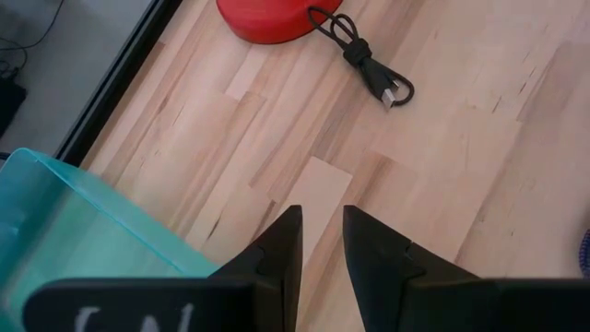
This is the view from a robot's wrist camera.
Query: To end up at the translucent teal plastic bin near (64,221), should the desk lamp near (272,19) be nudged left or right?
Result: left
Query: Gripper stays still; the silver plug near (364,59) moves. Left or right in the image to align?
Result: left
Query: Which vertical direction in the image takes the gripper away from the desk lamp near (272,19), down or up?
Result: down
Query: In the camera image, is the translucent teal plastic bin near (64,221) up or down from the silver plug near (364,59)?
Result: down
